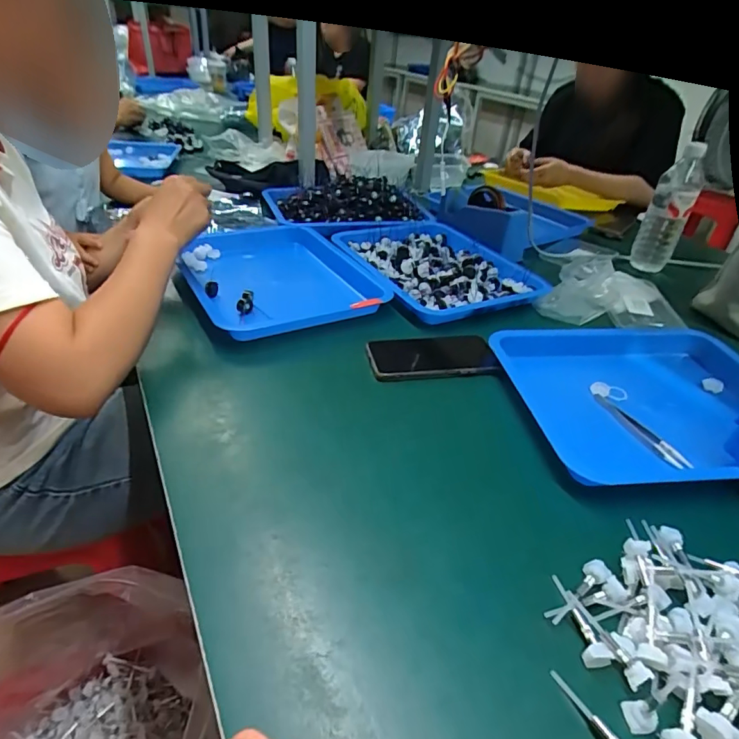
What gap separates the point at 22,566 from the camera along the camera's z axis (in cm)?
65.1

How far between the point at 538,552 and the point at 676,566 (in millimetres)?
99

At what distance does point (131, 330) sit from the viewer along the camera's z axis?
0.521 m

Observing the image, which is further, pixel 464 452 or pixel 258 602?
pixel 464 452

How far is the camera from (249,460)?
44.9cm

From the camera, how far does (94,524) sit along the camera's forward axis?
0.632 m

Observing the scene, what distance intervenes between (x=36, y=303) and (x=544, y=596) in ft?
1.582

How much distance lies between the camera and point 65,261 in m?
0.573

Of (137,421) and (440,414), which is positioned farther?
(137,421)

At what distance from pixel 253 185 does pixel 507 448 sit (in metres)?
0.864

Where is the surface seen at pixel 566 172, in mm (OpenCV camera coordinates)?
(511, -511, 1222)

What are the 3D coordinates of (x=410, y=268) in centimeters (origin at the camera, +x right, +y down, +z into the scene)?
(6.8, -16.6, 77.7)

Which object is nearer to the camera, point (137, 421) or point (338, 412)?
point (338, 412)

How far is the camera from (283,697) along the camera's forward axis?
11.46 inches

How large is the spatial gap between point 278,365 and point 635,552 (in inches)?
16.11

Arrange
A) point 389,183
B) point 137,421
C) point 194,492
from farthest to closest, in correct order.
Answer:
point 389,183 > point 137,421 > point 194,492

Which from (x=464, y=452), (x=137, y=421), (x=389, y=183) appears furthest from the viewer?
(x=389, y=183)

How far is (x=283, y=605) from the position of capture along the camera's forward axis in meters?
0.340

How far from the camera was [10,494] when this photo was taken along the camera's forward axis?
1.826ft

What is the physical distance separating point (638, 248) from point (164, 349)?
2.842 ft

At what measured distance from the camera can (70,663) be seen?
73.1 cm

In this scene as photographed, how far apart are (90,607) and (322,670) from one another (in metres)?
0.449

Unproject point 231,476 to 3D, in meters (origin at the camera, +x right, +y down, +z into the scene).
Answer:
(-0.125, 0.097, 0.430)
